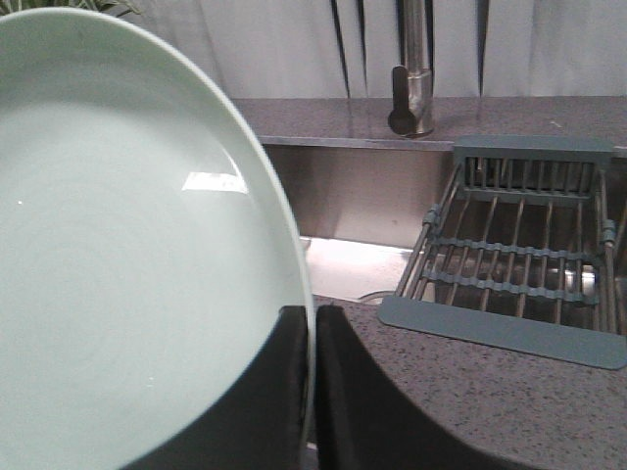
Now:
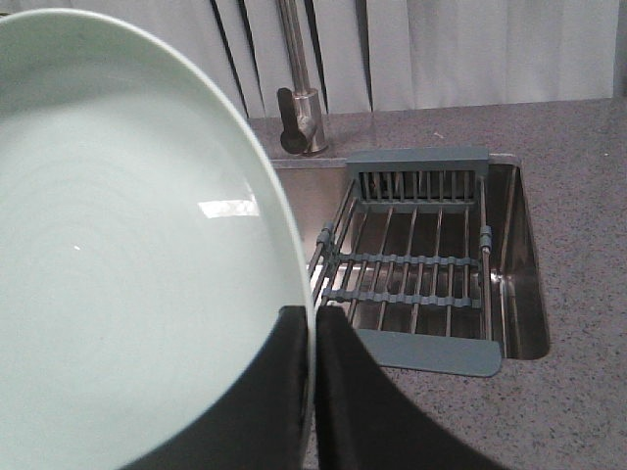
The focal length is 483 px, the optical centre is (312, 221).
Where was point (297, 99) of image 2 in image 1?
[409, 78]
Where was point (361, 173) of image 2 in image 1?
[468, 158]
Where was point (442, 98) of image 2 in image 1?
[560, 86]
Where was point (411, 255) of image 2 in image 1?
[518, 245]
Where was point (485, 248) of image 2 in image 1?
[608, 242]
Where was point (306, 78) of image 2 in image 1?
[420, 58]
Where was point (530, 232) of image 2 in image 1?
out of view
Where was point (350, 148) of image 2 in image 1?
[457, 132]
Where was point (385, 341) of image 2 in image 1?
[500, 323]
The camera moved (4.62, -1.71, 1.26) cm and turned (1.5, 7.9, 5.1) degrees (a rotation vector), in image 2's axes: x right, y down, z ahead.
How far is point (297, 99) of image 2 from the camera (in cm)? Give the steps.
Same point in image 1: (409, 78)
Lens distortion: small
Corrected for the turn = (409, 78) rotated by (-1.5, -7.9, -5.1) degrees = (329, 89)
Shift in x = 329 − 297 = 32 px
Pixels from centre = 329 − 312 = 17 px
Depth = (focal length × move right − pixels from centre × move ahead) ÷ shift = (483 × 4.62 − 17 × 1.26) ÷ 32 = (2231.46 − 21.42) ÷ 32 = 2210.04 ÷ 32 = 69.1 cm
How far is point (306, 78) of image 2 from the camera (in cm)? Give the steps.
Same point in image 1: (420, 58)
Lens distortion: small
Corrected for the turn = (420, 58) rotated by (-1.5, -7.9, -5.1) degrees = (337, 69)
Shift in x = 337 − 306 = 31 px
Pixels from centre = 337 − 312 = 25 px
Depth = (focal length × move right − pixels from centre × move ahead) ÷ shift = (483 × 4.62 − 25 × 1.26) ÷ 31 = (2231.46 − 31.5) ÷ 31 = 2199.96 ÷ 31 = 71.0 cm
